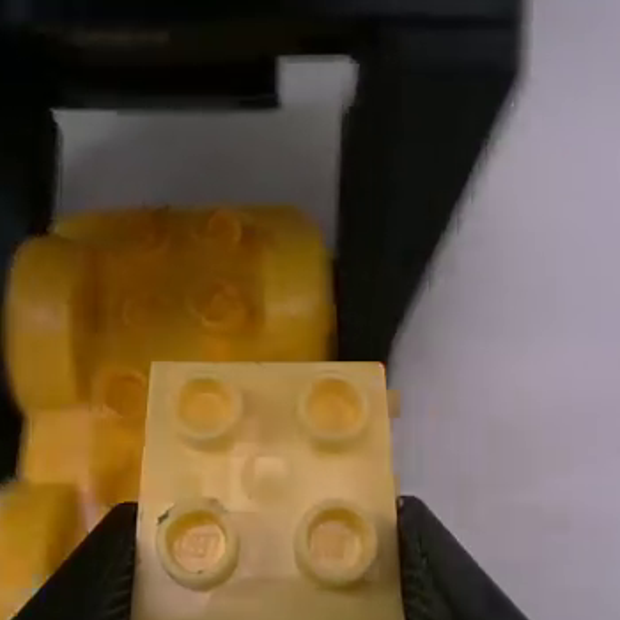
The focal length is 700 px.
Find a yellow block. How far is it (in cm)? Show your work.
Pixel: (268, 569)
Edge pixels: (139, 532), (395, 532)
Size in the image = 395 - 139 = 256 px
Real size ≈ 3.1 cm
Depth = focal length · real size / size in the image = 700 · 3.1 / 256 = 8.5 cm
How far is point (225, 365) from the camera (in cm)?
9.4
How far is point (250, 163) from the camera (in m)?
0.17
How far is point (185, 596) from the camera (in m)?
0.08
